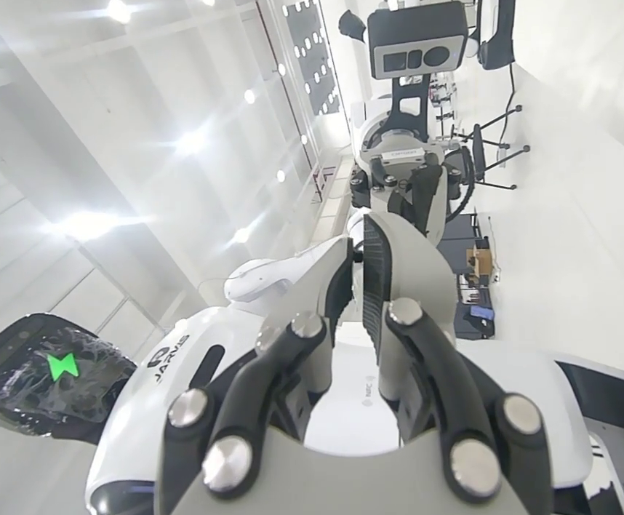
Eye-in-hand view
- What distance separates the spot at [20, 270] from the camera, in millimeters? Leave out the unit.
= 4336
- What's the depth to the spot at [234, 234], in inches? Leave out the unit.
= 253.5
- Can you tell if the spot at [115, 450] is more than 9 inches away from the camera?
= yep
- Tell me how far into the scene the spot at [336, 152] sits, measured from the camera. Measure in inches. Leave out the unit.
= 317.3
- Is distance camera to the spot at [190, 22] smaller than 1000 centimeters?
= yep
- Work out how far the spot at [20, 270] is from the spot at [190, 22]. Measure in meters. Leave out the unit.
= 4.383
